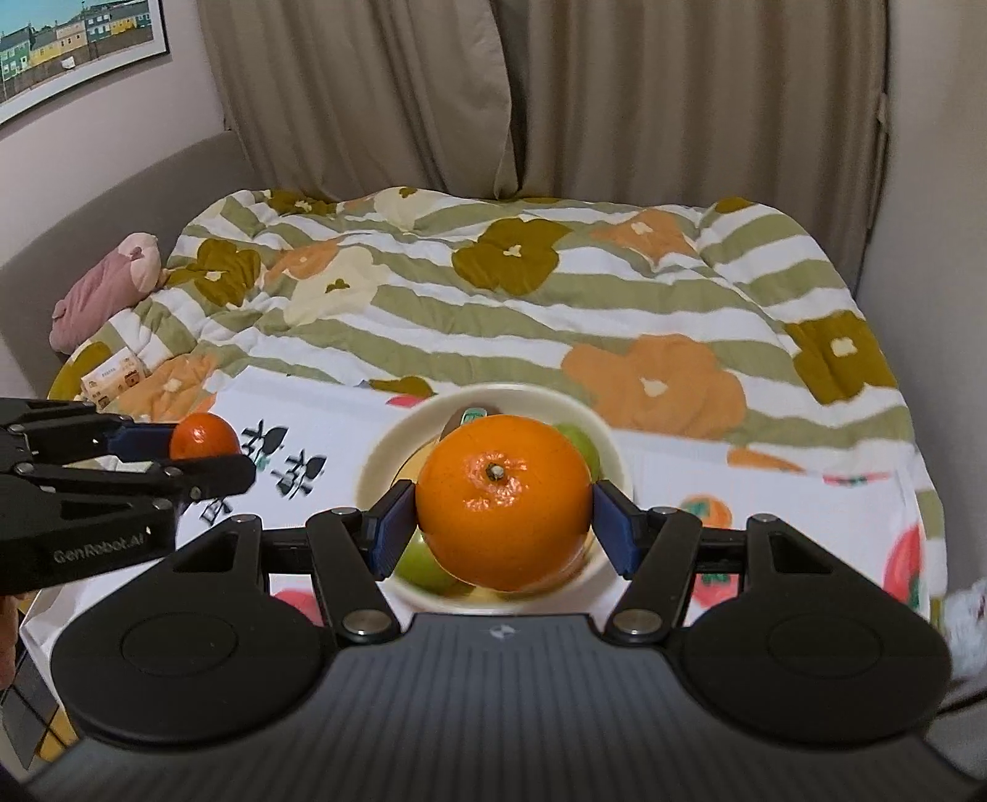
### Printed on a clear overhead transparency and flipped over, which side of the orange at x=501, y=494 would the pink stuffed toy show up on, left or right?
right

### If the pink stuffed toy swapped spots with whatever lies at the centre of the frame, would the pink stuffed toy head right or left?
right

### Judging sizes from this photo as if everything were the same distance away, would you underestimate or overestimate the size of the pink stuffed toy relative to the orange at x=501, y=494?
underestimate

